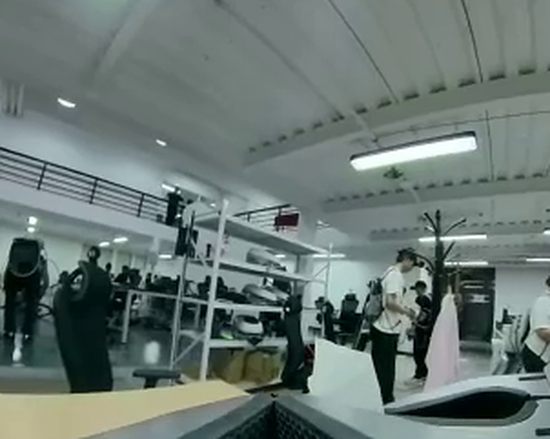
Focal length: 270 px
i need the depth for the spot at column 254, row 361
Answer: It's about 2511 mm away.
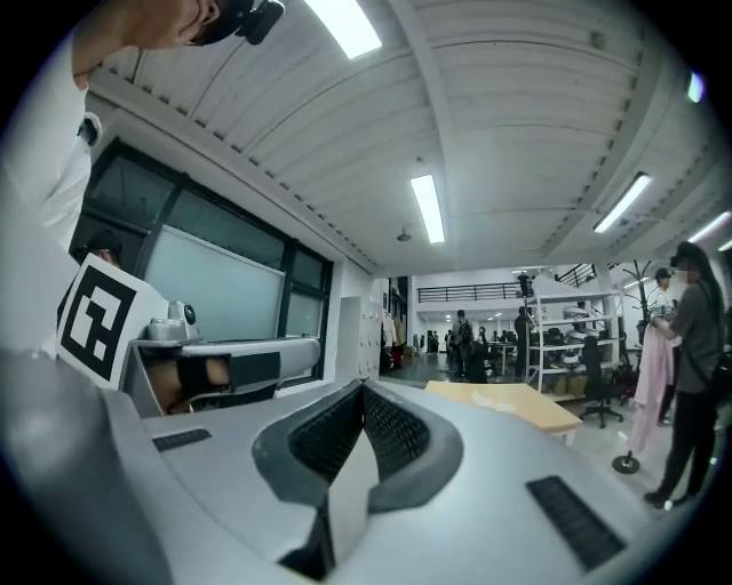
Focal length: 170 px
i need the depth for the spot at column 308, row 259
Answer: It's about 2856 mm away.
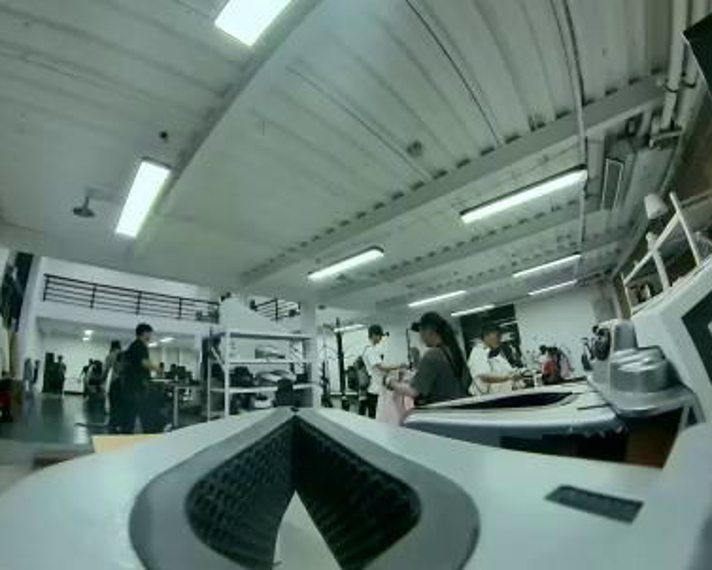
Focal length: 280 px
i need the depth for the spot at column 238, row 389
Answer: It's about 3363 mm away.
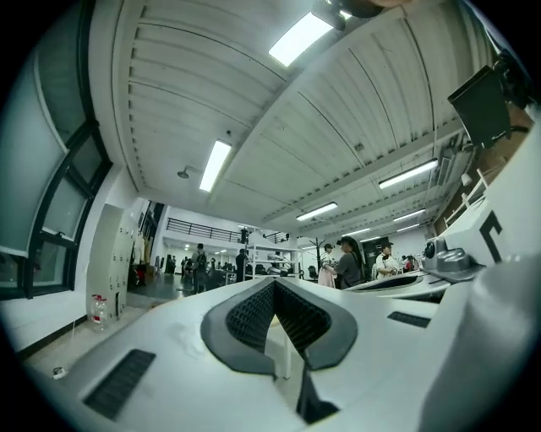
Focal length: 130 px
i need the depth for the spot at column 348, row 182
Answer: It's about 2176 mm away.
